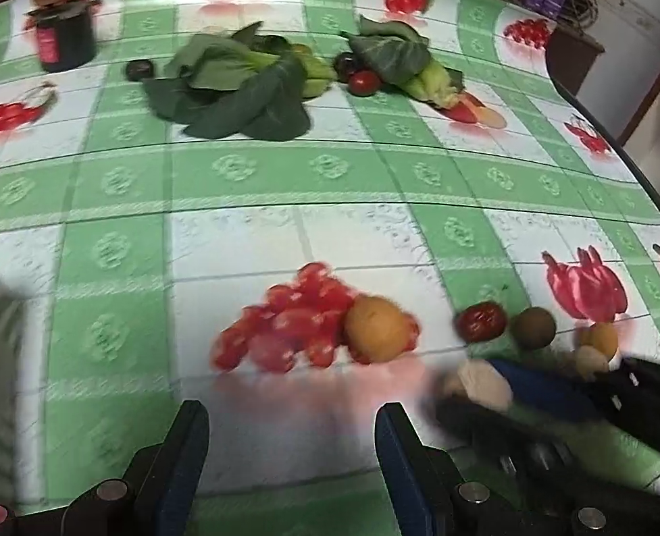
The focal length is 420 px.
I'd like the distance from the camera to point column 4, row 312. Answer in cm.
13.0 cm
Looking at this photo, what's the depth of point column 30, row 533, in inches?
2.2 in
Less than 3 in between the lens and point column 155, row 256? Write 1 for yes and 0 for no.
0
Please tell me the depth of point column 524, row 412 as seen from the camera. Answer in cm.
16.1 cm
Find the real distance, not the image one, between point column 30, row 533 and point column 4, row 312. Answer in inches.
4.3 in
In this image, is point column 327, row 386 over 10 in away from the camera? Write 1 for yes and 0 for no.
0
